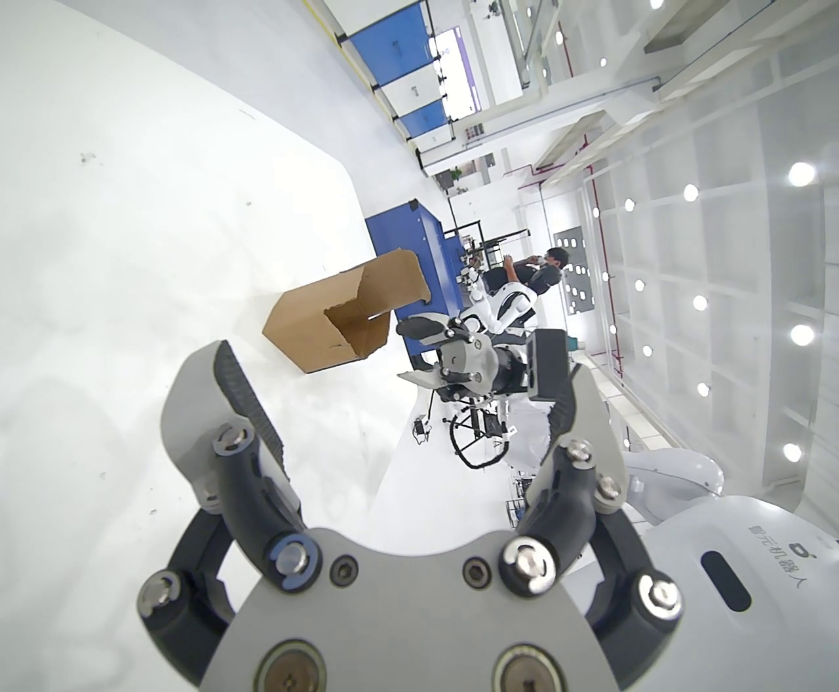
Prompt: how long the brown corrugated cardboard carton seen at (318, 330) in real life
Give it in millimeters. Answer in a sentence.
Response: The longest visible dimension of the brown corrugated cardboard carton seen at (318, 330) is 189 millimeters.

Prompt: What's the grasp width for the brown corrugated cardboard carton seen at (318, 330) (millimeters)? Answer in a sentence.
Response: For the brown corrugated cardboard carton seen at (318, 330), the width is 103 millimeters.

